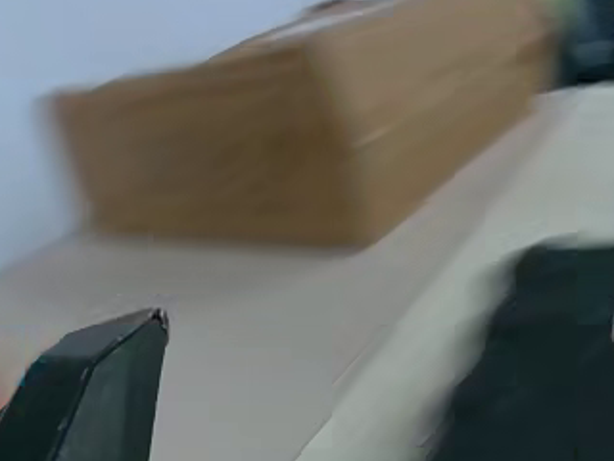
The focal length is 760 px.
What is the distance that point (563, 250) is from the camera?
1.243 ft

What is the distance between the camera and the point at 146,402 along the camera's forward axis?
9.4 centimetres

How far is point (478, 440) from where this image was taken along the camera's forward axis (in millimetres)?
247

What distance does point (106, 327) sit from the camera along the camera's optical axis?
0.301 ft

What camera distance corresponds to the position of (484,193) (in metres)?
0.521

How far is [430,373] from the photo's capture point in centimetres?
32.4

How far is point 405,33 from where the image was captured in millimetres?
514

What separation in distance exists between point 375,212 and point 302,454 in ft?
0.802

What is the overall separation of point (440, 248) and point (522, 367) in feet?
0.574

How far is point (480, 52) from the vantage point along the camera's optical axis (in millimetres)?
592

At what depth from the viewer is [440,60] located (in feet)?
1.799

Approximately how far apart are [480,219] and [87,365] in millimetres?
425

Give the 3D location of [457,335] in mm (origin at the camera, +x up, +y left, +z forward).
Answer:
(-49, -71, 352)

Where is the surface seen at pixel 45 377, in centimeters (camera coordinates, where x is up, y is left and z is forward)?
(-1.5, 2.6, 7.5)

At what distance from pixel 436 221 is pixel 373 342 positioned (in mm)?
152

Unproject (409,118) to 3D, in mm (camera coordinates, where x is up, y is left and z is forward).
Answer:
(76, -70, 525)
